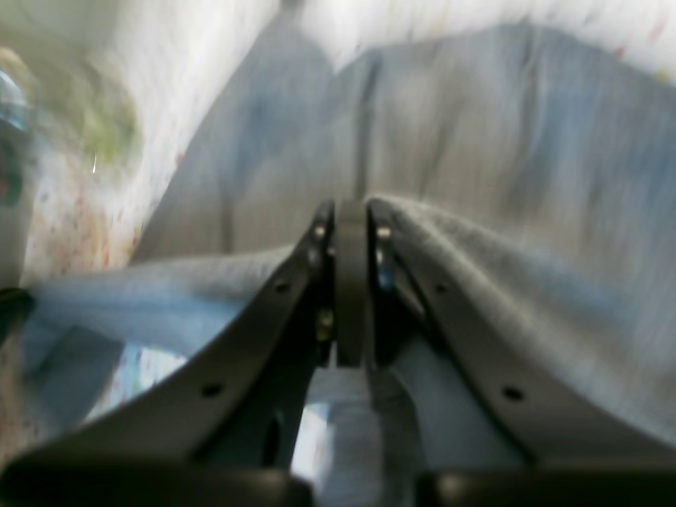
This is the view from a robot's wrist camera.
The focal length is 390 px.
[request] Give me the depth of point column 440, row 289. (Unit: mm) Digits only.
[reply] 83
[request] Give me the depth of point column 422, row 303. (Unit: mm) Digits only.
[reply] 80
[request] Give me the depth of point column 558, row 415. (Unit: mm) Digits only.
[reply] 52
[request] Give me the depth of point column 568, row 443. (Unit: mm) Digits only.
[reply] 47
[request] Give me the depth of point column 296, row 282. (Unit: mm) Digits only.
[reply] 86
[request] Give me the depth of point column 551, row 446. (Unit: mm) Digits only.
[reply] 47
